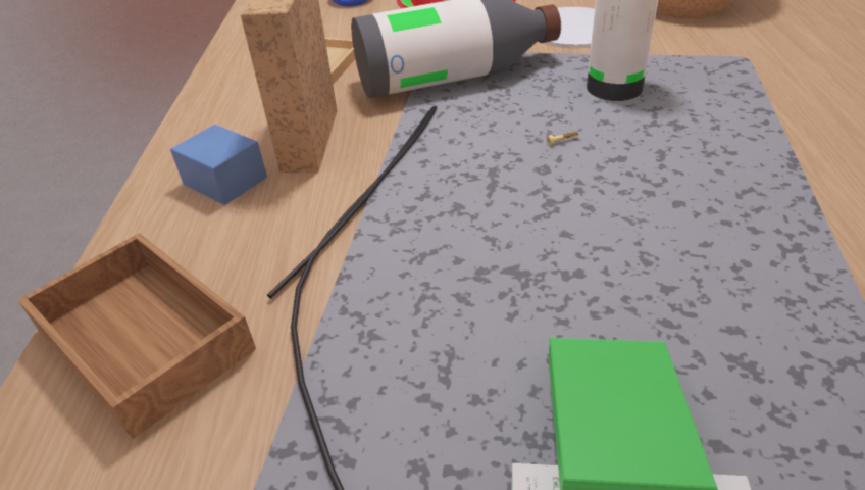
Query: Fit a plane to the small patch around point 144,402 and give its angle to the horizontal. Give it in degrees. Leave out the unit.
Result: 90
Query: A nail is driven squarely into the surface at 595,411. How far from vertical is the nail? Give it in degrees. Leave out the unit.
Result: 13
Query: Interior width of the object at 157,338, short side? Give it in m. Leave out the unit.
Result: 0.062
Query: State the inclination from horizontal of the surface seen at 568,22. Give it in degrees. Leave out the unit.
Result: 0
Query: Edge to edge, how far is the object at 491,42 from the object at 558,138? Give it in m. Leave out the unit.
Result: 0.097
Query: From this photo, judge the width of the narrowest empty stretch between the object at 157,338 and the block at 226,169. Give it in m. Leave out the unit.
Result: 0.063
